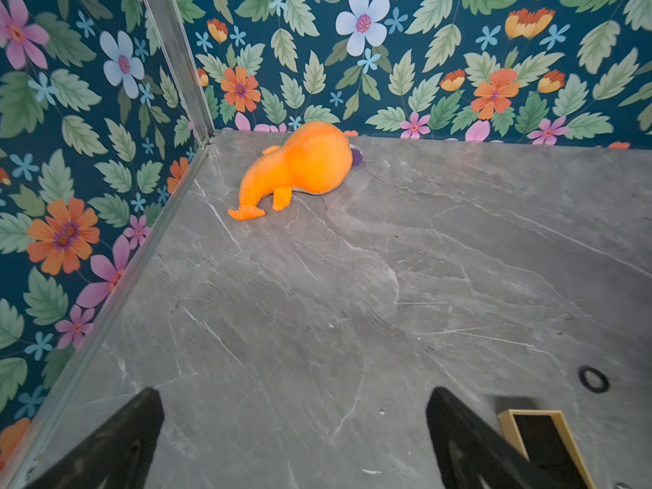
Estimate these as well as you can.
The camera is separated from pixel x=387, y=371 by 326 millimeters.
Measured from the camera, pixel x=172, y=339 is 338 millimeters away.
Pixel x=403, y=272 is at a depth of 402 millimeters.
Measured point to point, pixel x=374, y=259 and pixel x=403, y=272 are 43 millimeters apart.
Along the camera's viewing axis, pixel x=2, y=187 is 274 millimeters out.
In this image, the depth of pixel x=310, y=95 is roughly 561 millimeters.
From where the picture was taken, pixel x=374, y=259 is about 413 millimeters away.
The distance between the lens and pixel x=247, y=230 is 443 millimeters.
